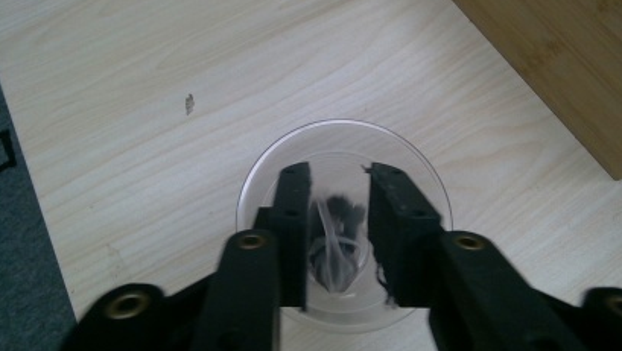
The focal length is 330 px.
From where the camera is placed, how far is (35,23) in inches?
9.95

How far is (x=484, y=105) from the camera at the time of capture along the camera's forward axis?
0.225 m

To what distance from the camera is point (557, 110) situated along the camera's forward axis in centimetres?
21.8

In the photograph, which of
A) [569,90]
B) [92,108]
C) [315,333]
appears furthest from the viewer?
[92,108]

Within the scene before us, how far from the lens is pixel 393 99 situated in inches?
8.94

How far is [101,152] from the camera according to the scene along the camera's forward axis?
21.9cm

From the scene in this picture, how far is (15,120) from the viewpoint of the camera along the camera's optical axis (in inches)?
8.97

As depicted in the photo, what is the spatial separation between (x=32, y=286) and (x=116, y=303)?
1.011m

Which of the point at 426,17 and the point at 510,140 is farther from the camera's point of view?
the point at 426,17

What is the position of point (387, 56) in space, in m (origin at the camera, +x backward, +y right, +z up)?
(-0.238, 0.055, 0.086)

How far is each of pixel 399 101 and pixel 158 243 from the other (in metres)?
0.181

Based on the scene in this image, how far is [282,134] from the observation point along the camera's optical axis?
0.725 ft

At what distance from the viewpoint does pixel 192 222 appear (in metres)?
0.204

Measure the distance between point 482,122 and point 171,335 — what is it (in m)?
0.223

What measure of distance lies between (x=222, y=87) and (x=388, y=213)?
0.182 metres

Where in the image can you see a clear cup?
(344, 221)

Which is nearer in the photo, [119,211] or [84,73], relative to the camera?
[119,211]

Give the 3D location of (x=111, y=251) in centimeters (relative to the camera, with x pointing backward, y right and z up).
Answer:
(-20.0, -12.1, -4.6)
